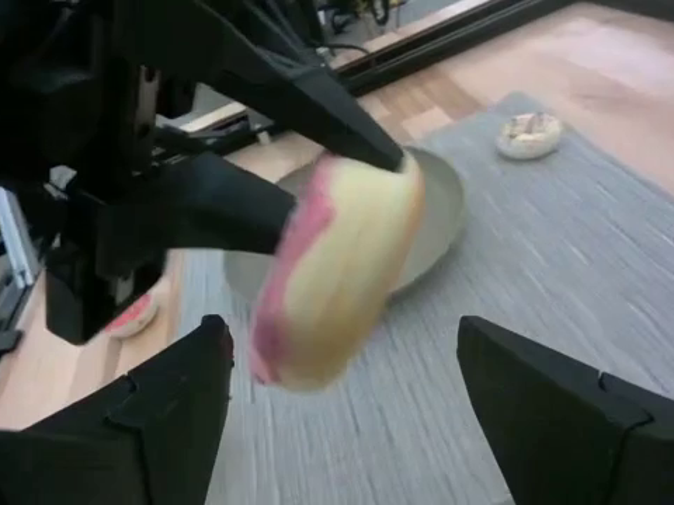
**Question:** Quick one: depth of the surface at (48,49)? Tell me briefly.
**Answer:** The distance between the lens and the surface at (48,49) is 11.0 centimeters.

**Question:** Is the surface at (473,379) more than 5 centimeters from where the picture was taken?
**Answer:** Yes

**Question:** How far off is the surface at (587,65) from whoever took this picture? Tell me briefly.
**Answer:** The z-distance from the camera to the surface at (587,65) is 45.6 centimeters.

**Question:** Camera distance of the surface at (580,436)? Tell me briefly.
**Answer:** The camera is separated from the surface at (580,436) by 6.9 centimeters.

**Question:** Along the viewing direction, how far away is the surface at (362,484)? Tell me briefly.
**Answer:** The camera sees the surface at (362,484) at a depth of 23.1 centimeters.

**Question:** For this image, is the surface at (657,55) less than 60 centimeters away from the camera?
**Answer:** Yes

